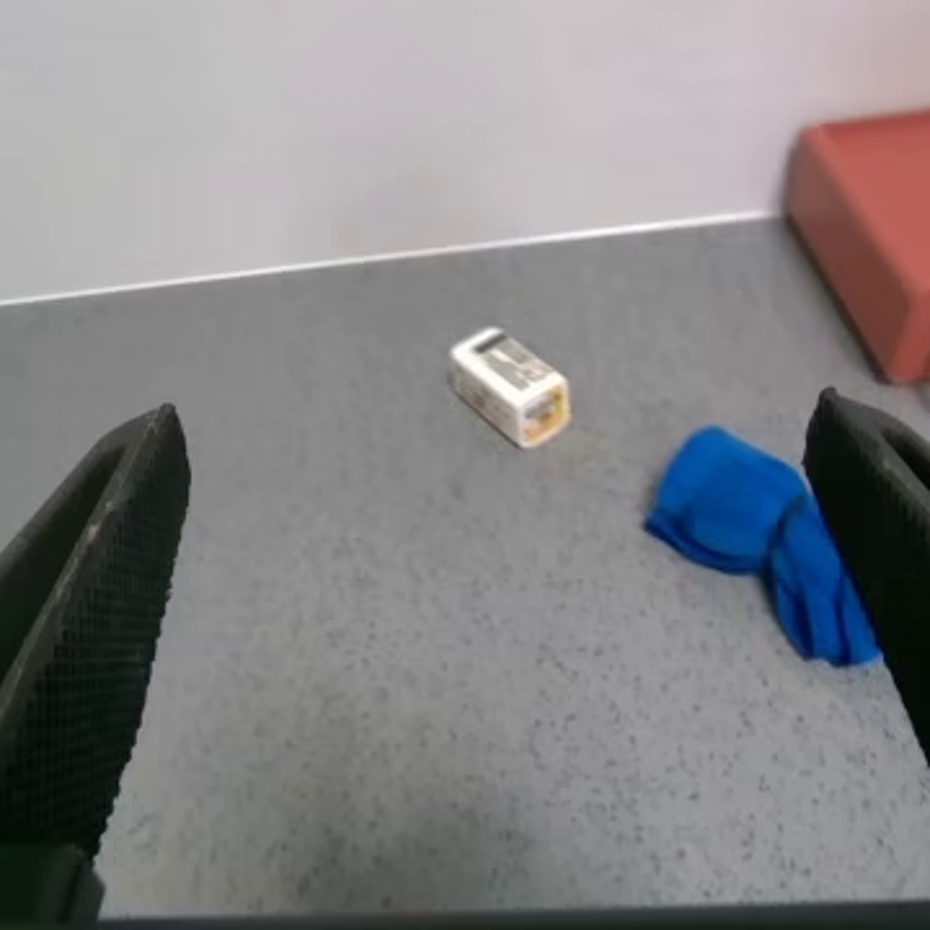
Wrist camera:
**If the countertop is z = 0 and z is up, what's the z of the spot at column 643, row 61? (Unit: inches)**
roughly 5.5 inches

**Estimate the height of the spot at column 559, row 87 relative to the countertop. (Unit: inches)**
roughly 5.1 inches

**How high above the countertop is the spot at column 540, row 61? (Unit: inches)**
roughly 5.9 inches

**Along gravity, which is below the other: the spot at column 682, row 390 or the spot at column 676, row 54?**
the spot at column 682, row 390

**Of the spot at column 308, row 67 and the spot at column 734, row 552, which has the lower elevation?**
the spot at column 734, row 552

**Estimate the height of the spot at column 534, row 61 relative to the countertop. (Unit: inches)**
roughly 5.9 inches

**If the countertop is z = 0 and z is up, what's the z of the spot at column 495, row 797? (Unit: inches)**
roughly 0.0 inches

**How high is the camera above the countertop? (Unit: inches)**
roughly 16.0 inches

